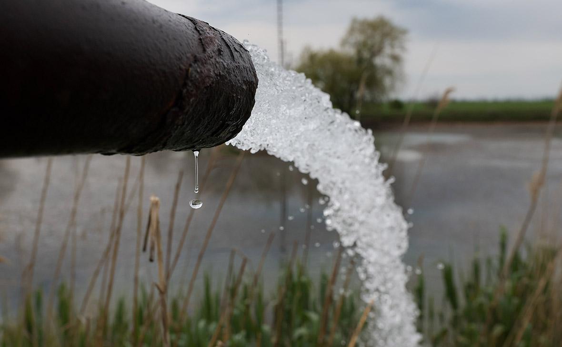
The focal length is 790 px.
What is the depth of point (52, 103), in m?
0.581
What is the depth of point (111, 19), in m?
0.600
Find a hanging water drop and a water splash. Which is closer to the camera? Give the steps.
Hanging water drop: pixel (196, 190), depth ~ 85.0 cm
Water splash: pixel (344, 186), depth ~ 120.8 cm
Depths: 85.0 < 120.8
Closer: hanging water drop
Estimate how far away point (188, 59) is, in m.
0.632
